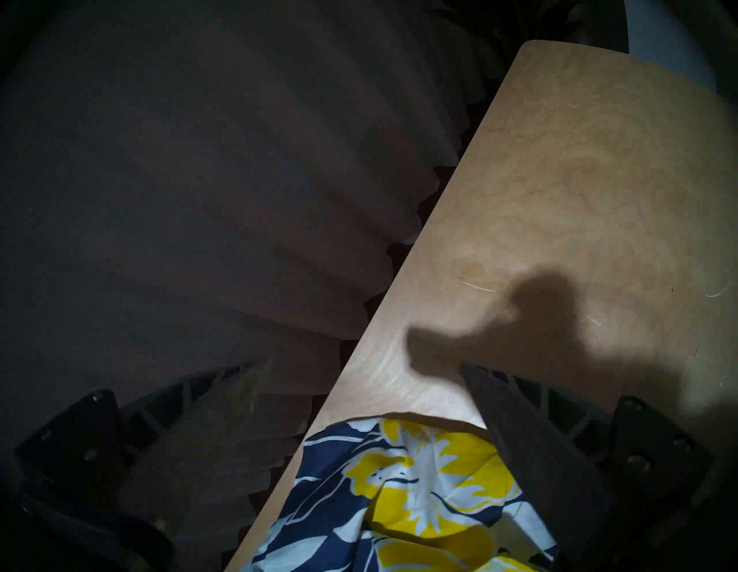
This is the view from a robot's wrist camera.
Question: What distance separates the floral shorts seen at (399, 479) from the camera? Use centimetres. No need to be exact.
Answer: 22 cm

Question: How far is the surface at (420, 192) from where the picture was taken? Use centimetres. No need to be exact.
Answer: 108 cm

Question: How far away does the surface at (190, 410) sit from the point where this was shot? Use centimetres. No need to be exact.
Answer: 7 cm

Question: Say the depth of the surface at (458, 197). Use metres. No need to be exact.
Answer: 0.29 m

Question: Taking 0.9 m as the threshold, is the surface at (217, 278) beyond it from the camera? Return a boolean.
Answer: false

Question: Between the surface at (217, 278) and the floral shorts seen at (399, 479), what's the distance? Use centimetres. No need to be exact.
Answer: 63 cm

